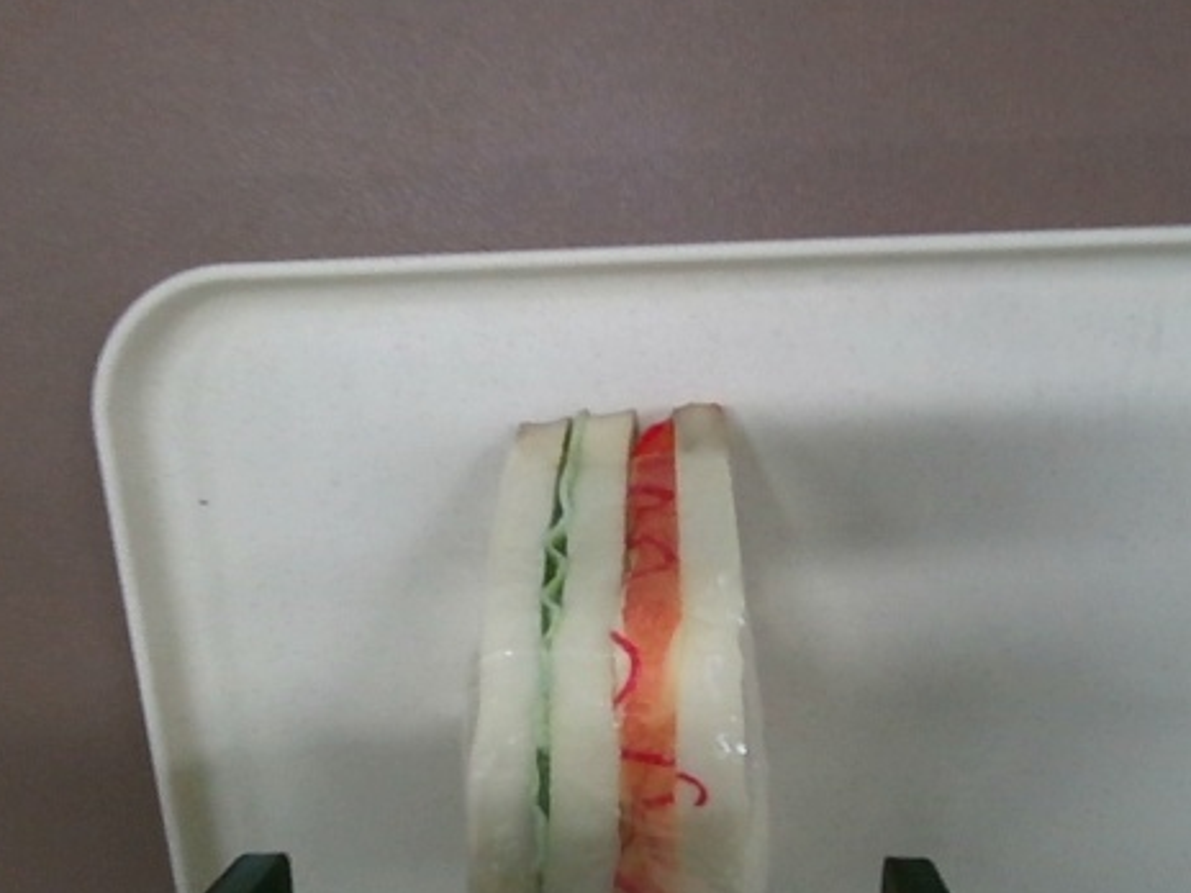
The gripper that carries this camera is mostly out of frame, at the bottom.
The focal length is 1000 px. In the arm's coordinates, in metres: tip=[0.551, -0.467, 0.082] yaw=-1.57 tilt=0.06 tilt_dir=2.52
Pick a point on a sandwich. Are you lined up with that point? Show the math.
Sandwich: at (614, 773)
Where the gripper would land: (595, 870)
Gap right in the image ≈ 0.003 m
Gap up in the image ≈ 0.016 m
Image right, in the arm's axes = (cos(yaw), sin(yaw)) = (cos(-1.57), sin(-1.57)) = (0.001, -1.000)
Image up, in the arm's axes = (-sin(yaw), cos(yaw)) = (1.000, 0.001)
Move = gap right × image right + gap up × image up = 0.003 × (0.001, -1.000) + 0.016 × (1.000, 0.001) = (0.016, -0.003) m
Target = tip + move = (0.551, -0.467) + (0.016, -0.003) = (0.567, -0.470) m
Length of the move = √(0.016² + (-0.003)²) = 0.016 m
Lined up (within 0.02 m)? 0.016 < 0.02, so yes
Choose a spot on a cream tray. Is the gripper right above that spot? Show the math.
Cream tray: at (1125, 568)
Where the gripper would land: (595, 870)
Gap right in the image ≈ 0.115 m
Gap up in the image ≈ 0.033 m
Image right, in the arm's axes = (cos(yaw), sin(yaw)) = (cos(-1.57), sin(-1.57)) = (0.001, -1.000)
Image up, in the arm's axes = (-sin(yaw), cos(yaw)) = (1.000, 0.001)
Move = gap right × image right + gap up × image up = 0.115 × (0.001, -1.000) + 0.033 × (1.000, 0.001) = (0.033, -0.115) m
Target = tip + move = (0.551, -0.467) + (0.033, -0.115) = (0.584, -0.582) m
Length of the move = √(0.033² + (-0.115)²) = 0.120 m
Lined up (within 0.02 m)? 0.120 ≥ 0.02, so no
